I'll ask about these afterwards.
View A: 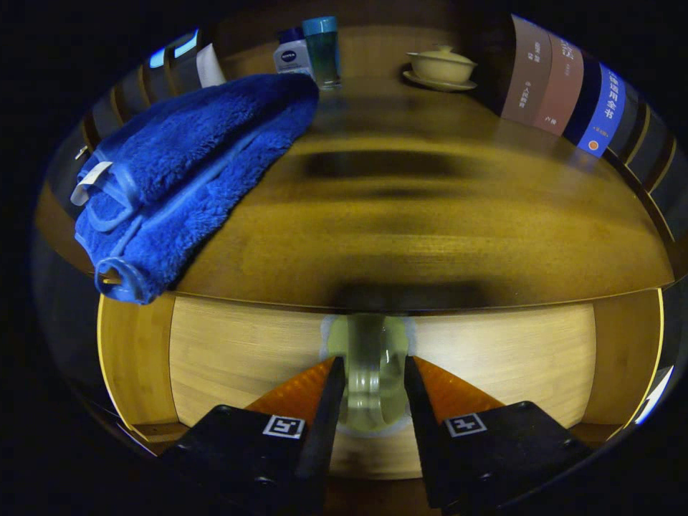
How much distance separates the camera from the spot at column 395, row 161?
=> Roughly 4.2 in
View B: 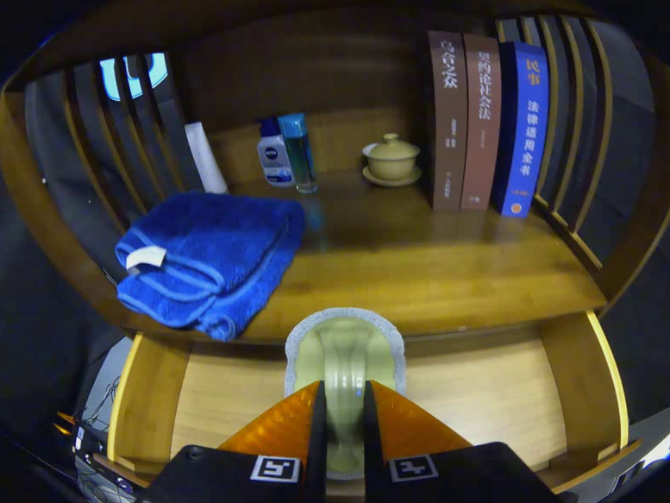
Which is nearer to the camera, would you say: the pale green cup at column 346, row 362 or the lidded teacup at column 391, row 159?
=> The pale green cup
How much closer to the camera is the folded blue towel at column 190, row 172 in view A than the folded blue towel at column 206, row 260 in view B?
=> 5.9 in
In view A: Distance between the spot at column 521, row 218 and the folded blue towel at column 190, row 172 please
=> Roughly 6.0 in
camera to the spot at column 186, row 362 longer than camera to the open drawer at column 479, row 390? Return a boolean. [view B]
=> True
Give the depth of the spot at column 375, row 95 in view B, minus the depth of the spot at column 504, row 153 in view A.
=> 10.8 in
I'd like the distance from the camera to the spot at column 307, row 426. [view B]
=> Roughly 3.4 in
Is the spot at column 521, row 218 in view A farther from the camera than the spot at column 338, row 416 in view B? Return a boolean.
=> False
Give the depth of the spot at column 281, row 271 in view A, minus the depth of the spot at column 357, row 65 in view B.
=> -10.2 in
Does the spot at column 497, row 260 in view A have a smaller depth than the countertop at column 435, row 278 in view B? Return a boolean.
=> True
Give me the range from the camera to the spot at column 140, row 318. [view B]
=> Roughly 9.9 in
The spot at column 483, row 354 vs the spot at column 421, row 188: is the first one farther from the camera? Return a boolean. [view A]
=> True
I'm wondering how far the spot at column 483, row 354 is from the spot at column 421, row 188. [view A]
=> Roughly 6.3 in
